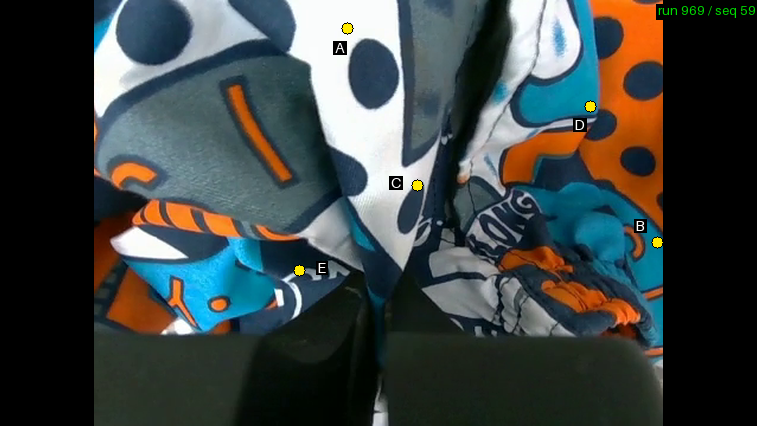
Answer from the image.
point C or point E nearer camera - Point C.
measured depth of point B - 14.4 cm.
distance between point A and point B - 12.0 cm.
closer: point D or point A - Point A.
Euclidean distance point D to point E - 9.6 cm.
